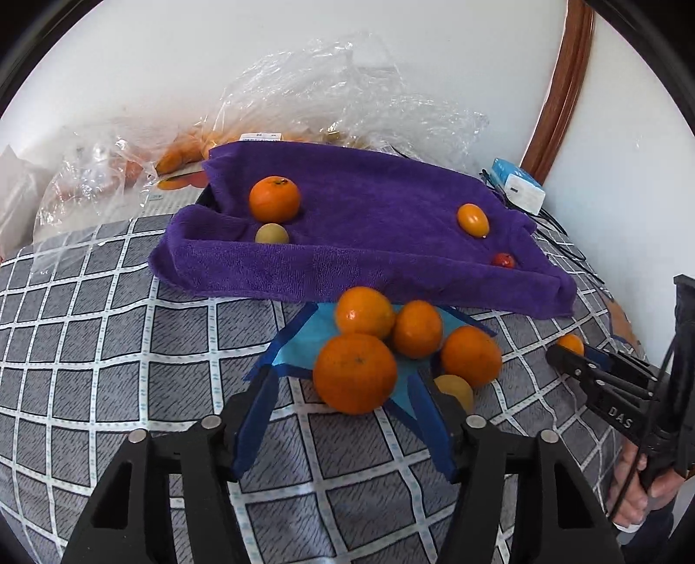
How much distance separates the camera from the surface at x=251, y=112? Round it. Depth: 0.28 metres.
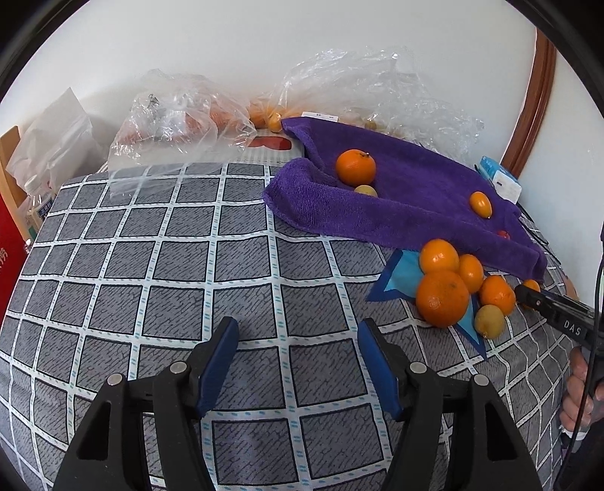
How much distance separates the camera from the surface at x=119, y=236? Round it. Depth: 0.14 metres.
